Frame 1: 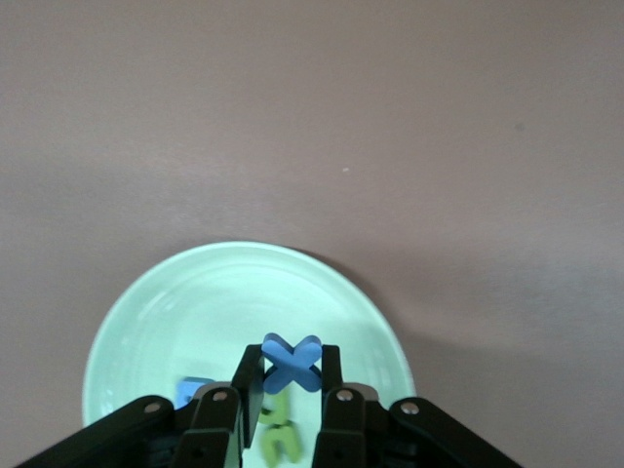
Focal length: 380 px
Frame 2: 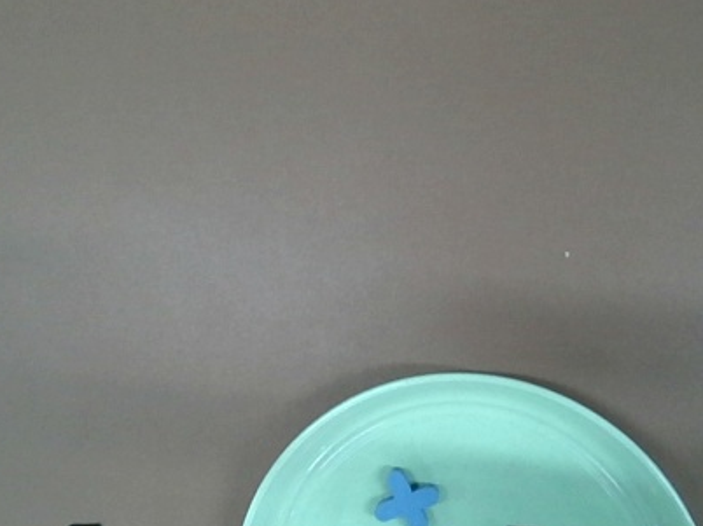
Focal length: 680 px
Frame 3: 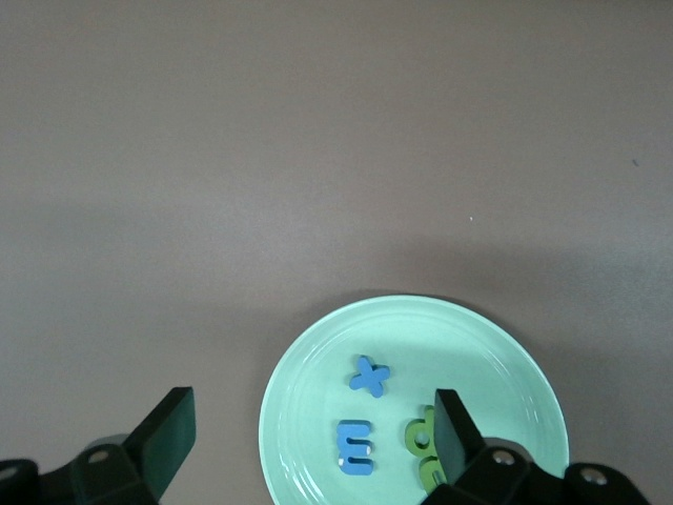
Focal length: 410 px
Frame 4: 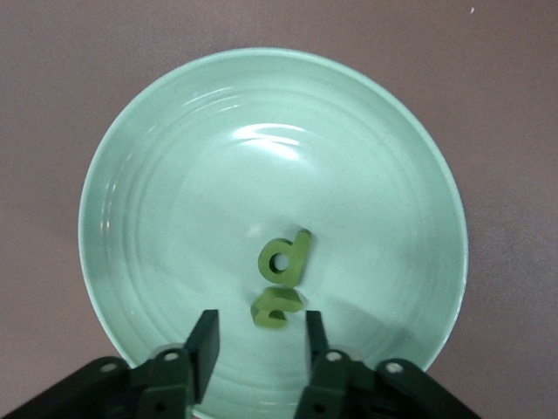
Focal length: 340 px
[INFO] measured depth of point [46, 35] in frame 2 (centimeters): 35.6
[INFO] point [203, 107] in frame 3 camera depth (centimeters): 31.8
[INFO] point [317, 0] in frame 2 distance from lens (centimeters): 33.3
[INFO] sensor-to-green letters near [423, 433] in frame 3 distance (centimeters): 28.6
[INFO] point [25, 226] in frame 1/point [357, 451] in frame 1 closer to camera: point [357, 451] in frame 1
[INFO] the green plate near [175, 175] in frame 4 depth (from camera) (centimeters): 19.2
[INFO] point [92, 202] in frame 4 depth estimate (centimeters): 18.4
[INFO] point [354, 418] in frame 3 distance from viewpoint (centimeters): 29.4
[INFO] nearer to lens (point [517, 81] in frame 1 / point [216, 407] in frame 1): point [216, 407] in frame 1
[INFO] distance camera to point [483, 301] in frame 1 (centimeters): 23.2
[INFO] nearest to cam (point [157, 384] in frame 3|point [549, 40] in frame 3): point [549, 40] in frame 3
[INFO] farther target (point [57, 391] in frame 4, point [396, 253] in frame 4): point [396, 253] in frame 4
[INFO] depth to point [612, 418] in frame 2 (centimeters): 29.6
